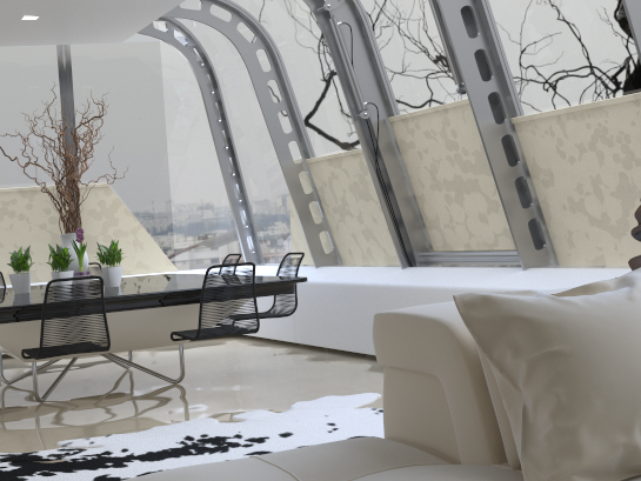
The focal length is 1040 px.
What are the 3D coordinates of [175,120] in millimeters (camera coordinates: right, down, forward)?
(-1525, -1265, 10955)

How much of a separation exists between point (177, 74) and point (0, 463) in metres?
6.13

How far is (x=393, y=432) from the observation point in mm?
3188

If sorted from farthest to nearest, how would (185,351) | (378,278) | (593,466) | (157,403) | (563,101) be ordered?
(185,351) → (378,278) → (157,403) → (563,101) → (593,466)

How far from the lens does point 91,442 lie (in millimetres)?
5786

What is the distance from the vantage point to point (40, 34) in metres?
8.80

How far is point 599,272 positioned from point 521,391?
3913 mm

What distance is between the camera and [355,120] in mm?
8160

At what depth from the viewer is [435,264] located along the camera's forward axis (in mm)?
8175

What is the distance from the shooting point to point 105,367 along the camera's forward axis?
923 cm

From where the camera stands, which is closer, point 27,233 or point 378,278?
point 378,278

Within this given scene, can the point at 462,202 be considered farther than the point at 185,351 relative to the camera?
No

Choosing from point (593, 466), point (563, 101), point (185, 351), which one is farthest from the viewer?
point (185, 351)

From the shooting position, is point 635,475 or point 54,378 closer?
point 635,475

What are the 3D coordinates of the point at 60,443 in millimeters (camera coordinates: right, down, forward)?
(-1446, 1131, 5827)

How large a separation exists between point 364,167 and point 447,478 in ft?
20.9

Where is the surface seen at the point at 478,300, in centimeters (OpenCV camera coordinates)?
(40, 15, 265)

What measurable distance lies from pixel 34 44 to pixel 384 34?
3.28m

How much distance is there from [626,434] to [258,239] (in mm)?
9148

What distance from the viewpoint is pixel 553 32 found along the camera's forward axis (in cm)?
635

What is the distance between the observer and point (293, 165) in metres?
9.61

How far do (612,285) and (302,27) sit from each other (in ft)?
21.4

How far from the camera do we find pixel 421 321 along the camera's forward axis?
2.97m
